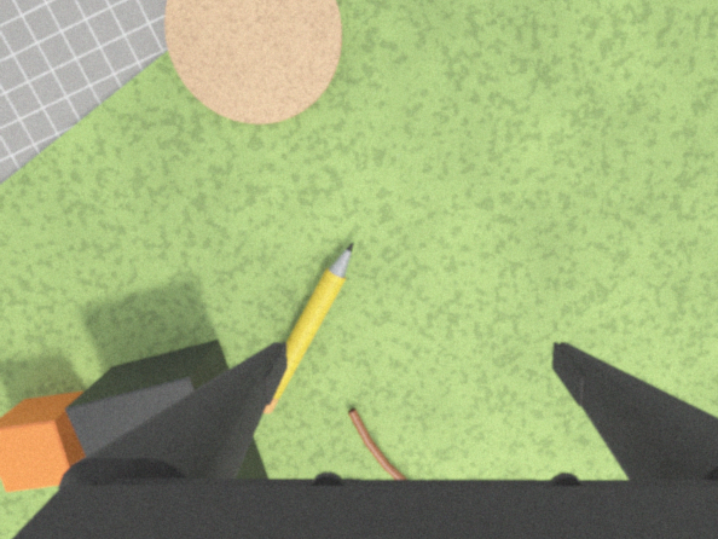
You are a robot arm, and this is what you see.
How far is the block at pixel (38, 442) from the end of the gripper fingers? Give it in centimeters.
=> 24.2
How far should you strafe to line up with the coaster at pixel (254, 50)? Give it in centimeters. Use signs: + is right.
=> -7.5
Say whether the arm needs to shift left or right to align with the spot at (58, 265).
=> left
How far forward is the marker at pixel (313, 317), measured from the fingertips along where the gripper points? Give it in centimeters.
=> 14.3
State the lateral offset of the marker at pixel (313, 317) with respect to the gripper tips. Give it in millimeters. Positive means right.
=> -50
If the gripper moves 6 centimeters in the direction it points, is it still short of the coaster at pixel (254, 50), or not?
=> Yes
